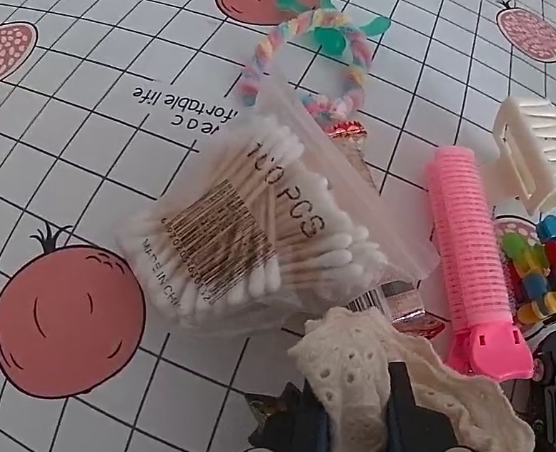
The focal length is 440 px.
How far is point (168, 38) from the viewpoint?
0.227 m

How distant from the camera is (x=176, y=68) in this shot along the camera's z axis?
0.218 metres

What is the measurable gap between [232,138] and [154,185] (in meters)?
0.056

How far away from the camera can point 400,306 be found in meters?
0.149

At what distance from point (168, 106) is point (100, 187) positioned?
0.052 m

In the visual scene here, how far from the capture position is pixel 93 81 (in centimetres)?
21.0

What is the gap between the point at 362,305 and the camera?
0.147 meters

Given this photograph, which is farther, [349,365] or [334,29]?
[334,29]

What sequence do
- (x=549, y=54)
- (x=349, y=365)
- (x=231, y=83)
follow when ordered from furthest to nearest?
(x=549, y=54), (x=231, y=83), (x=349, y=365)

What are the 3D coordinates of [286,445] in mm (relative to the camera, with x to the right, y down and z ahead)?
(1, 45, 83)

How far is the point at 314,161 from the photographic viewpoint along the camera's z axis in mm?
144

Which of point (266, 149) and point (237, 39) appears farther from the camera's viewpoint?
point (237, 39)

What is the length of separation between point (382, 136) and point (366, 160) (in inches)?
0.72

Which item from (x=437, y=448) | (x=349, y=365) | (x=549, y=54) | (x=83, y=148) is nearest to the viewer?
(x=437, y=448)

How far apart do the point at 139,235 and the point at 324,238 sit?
0.205ft

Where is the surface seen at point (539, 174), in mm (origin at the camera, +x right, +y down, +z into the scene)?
(111, -25, 164)

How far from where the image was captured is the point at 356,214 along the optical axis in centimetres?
13.5

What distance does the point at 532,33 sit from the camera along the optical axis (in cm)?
27.8

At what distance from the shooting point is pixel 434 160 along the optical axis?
0.614ft

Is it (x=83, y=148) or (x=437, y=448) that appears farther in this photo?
(x=83, y=148)

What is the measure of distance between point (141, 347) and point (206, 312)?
4.8 cm

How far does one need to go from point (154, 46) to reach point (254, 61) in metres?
0.060

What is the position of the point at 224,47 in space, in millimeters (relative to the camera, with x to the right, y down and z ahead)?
(-32, -98, 227)
